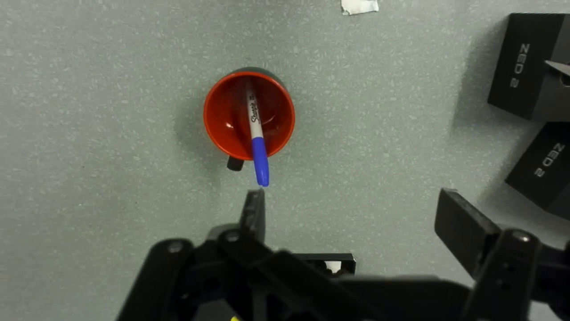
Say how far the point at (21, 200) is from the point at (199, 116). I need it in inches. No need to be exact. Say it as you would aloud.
eleven inches
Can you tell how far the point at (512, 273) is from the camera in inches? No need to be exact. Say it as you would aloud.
four inches
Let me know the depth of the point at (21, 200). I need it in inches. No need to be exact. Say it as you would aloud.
eighteen inches
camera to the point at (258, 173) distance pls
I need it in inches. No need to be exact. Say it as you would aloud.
twelve inches
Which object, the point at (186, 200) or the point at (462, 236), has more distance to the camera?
the point at (186, 200)
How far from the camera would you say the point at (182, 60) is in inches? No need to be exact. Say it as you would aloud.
fifteen inches
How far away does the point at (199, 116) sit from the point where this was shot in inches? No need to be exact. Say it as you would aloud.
sixteen inches
